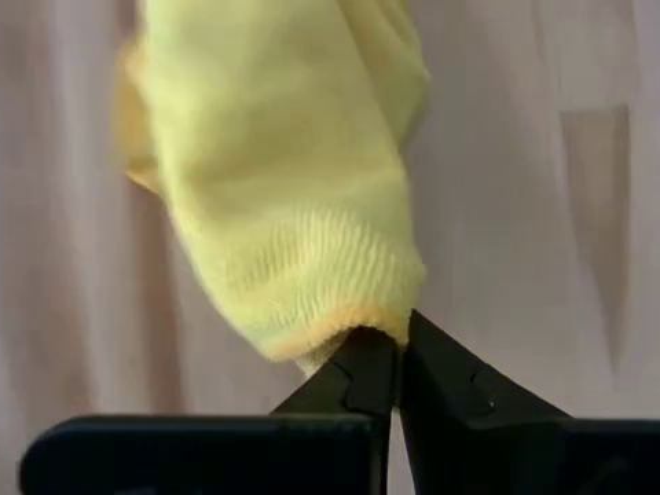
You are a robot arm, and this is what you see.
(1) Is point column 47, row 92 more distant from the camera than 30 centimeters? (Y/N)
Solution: N.
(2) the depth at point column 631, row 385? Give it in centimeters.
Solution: Approx. 18.9 centimeters.
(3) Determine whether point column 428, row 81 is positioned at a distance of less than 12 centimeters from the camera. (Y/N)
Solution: N.
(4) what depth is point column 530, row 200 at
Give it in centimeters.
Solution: Approx. 19.3 centimeters.
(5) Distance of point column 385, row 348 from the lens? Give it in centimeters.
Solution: Approx. 8.1 centimeters.
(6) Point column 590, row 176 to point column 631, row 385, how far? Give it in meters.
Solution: Approx. 0.096 meters.
